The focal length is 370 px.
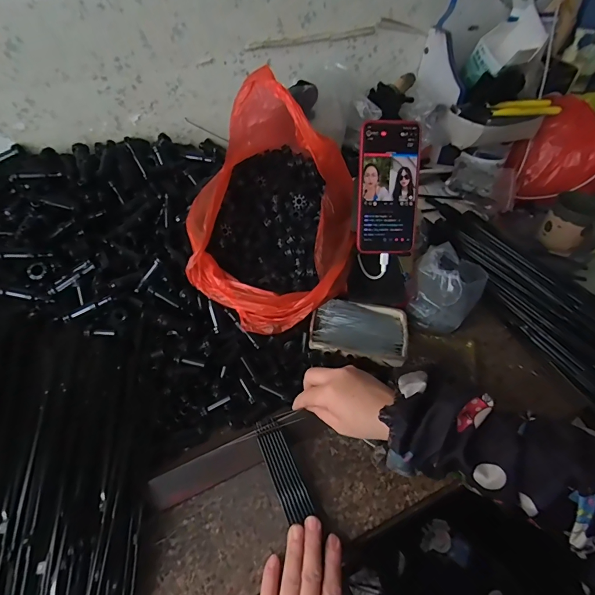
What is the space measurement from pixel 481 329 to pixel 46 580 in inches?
22.39

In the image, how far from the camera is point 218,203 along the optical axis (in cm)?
49.2

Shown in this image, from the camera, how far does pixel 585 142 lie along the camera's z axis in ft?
2.44

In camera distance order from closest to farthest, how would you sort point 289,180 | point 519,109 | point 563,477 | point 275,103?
point 563,477, point 275,103, point 289,180, point 519,109

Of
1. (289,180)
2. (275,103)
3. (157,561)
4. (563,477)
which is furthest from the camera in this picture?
(289,180)

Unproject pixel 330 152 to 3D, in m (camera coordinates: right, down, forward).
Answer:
(0.042, -0.188, 0.479)

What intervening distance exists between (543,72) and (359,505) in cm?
85.6

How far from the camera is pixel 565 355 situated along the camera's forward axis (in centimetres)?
49.1

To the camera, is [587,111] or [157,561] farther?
[587,111]

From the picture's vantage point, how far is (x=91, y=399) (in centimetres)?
40.1

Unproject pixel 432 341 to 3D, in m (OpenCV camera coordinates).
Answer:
(0.191, 0.062, 0.525)

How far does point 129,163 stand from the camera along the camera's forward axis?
0.60 metres

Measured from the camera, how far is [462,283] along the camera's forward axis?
49.3 centimetres

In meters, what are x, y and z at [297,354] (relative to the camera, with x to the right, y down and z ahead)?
(0.000, 0.074, 0.484)

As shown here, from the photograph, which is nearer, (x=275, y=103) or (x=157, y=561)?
(x=157, y=561)

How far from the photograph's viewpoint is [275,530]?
37.0cm

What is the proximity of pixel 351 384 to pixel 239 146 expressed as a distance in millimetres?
348

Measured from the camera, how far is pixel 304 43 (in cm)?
65.5

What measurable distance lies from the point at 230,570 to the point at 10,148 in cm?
65.3

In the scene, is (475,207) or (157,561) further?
(475,207)

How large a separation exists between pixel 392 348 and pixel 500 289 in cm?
20.1

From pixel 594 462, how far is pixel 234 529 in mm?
321

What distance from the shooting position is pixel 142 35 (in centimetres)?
55.1
